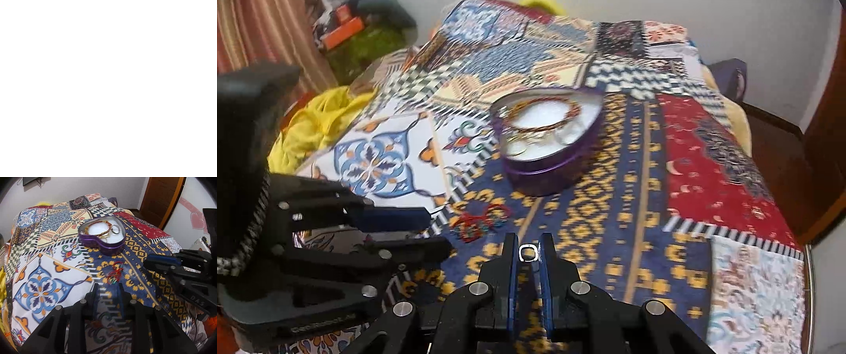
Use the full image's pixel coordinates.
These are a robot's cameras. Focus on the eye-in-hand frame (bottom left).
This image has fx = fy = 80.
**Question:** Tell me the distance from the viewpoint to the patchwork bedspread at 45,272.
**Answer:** Looks like 12 cm.

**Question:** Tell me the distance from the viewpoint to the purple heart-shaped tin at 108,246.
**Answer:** Looks like 14 cm.

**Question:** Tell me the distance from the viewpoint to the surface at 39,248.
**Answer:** Looks like 14 cm.

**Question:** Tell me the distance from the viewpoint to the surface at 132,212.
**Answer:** Looks like 173 cm.

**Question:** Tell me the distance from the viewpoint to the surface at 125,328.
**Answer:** Looks like 9 cm.

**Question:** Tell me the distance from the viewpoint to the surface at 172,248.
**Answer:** Looks like 19 cm.

